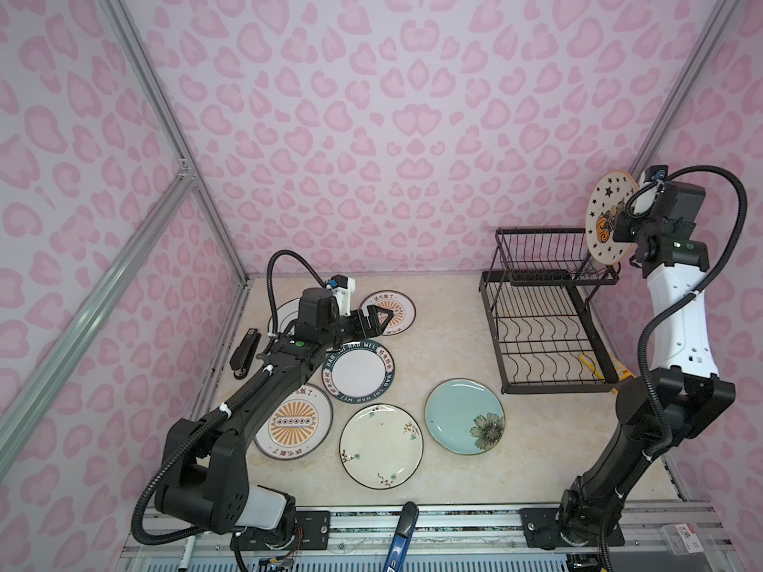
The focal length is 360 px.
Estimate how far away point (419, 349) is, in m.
1.041
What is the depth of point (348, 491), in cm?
80.2
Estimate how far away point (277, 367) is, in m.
0.570
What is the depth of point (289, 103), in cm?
85.4
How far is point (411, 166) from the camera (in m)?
0.982
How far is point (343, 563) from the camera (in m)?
0.715
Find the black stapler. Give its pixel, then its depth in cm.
(252, 338), 103.8 cm
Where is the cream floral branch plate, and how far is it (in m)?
(381, 446), 0.855 m
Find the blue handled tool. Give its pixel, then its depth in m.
(396, 556), 0.686 m
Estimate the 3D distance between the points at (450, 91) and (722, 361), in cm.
84.4
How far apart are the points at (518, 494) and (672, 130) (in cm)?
93.3
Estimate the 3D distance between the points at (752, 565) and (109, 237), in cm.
141.3
